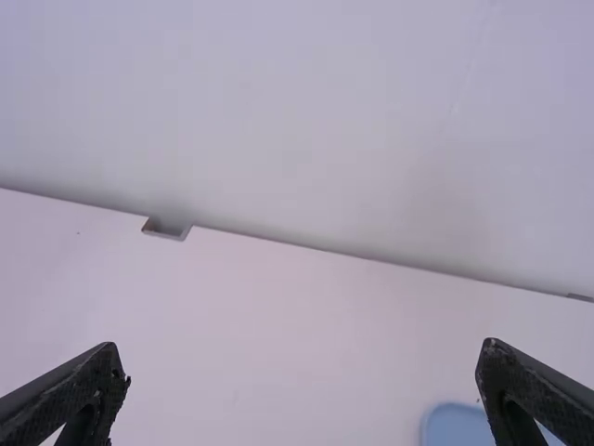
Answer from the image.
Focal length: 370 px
Prompt: Do you think the spot at pixel (396, 145) or the spot at pixel (546, 293) is closer to the camera?
Response: The spot at pixel (396, 145)

Prompt: What is the depth value of the spot at pixel (133, 277) in centimetres?
Response: About 45.0 centimetres

Prompt: Report the depth value at the spot at pixel (216, 111). Report lengths in centimetres.
Response: About 40.9 centimetres

Prompt: What depth does the camera see the spot at pixel (336, 88) at in centimetres?
Response: About 36.5 centimetres

Prompt: Depth reading at the spot at pixel (189, 240) in centimetres?
Response: About 49.8 centimetres

Prompt: Say how far the spot at pixel (396, 145) is from the spot at pixel (189, 240). Report lengths in centimetres.
Response: About 29.5 centimetres

Prompt: quick q: the spot at pixel (170, 237) under 70 centimetres from the cam? (yes/no)
Response: Yes

Prompt: Between the spot at pixel (546, 293) and the spot at pixel (336, 88), what's the distance in centimetres?
Response: About 40.7 centimetres

